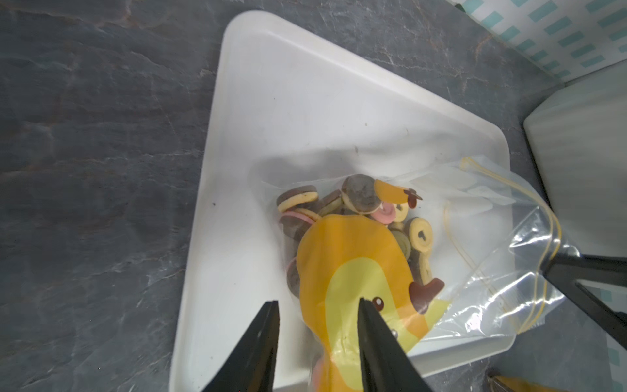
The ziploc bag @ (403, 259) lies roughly 7 cm from the fingertips.
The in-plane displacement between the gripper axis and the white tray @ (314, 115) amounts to 0 cm to the left and 6 cm up.
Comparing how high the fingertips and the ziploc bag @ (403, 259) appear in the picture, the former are lower.
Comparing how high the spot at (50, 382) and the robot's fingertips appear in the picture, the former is lower.
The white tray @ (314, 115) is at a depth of 19 cm.
